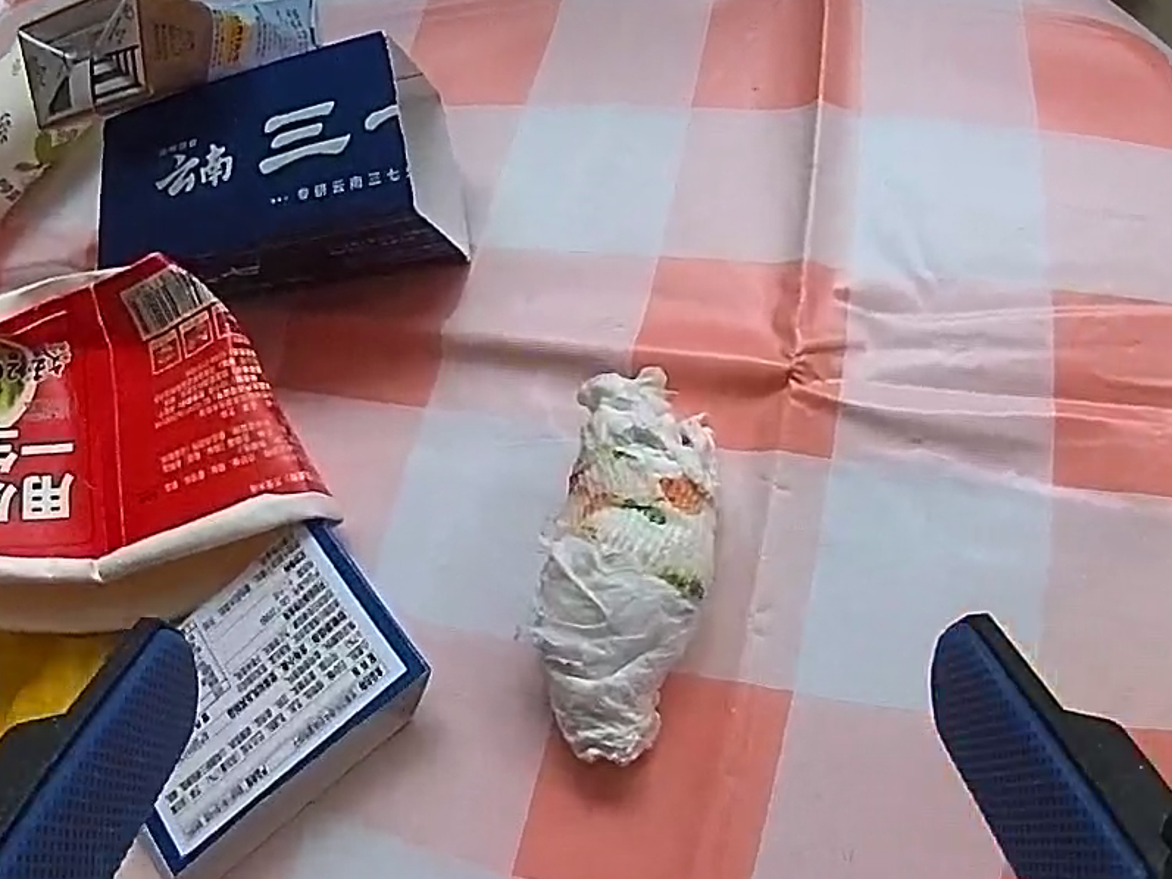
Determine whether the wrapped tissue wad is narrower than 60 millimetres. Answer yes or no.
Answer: Yes
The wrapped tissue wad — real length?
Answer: 87 millimetres
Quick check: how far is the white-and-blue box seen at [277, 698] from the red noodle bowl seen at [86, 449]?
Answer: 89 millimetres
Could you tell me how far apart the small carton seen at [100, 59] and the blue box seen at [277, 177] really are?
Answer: 66 millimetres
